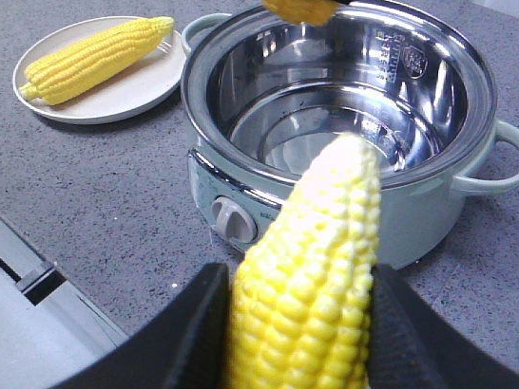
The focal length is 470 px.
How long is the corn near (74,69) at its longest point?
18.5 centimeters.
How much distance separates the camera from the corn near (74,69)?
51.5 centimeters.
